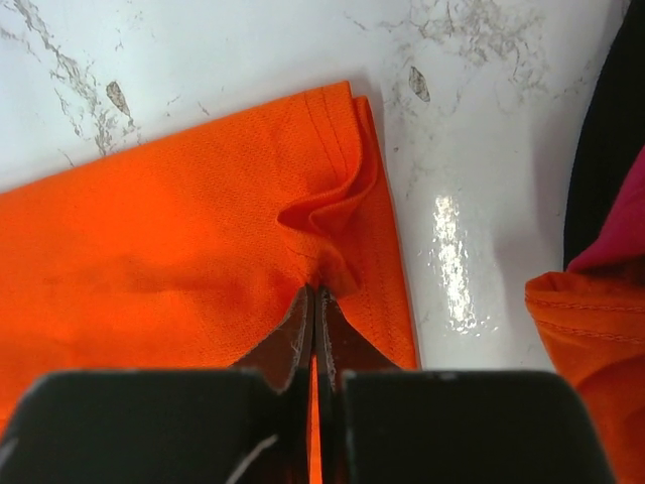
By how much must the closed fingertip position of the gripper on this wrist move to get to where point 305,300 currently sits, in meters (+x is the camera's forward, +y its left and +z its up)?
(-0.021, 0.003, 0.002)

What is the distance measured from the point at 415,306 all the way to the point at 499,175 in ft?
0.203

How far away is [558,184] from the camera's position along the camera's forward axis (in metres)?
0.147

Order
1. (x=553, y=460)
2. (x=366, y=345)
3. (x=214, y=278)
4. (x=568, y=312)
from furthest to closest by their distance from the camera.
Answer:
(x=214, y=278)
(x=568, y=312)
(x=366, y=345)
(x=553, y=460)

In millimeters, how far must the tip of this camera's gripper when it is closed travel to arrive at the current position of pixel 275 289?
29

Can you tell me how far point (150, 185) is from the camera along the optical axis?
0.172 meters

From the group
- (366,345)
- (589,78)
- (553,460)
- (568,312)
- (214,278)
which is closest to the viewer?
(553,460)

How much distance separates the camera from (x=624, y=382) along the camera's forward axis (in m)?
0.108

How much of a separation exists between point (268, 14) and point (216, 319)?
129 mm

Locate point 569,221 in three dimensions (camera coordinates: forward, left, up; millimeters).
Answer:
(145, -93, 8)

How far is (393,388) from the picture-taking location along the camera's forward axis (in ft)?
0.109

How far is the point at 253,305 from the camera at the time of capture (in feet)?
0.575

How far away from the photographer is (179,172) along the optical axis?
169 millimetres

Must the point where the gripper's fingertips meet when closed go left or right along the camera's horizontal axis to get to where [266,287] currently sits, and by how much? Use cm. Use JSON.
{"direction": "left", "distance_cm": 2.2}

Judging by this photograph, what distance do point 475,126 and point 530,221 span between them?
0.043 meters

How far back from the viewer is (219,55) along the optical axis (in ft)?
0.521

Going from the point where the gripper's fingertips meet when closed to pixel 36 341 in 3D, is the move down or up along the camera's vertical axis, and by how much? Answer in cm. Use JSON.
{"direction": "down", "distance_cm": 3.0}

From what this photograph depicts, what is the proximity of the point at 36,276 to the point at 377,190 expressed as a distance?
0.171 m

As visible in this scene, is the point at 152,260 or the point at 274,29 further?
the point at 152,260

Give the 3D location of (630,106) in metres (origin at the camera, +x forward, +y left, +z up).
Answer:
(0.126, -0.100, 0.044)

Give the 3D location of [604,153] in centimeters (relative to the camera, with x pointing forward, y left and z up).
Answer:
(13.3, -9.7, 3.0)

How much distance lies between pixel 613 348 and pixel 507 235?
5.7 centimetres

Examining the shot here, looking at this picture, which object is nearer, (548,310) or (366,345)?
(366,345)

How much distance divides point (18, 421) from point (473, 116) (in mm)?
154

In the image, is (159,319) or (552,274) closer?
(552,274)

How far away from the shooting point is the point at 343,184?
0.506 feet

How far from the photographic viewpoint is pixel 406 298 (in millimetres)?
164
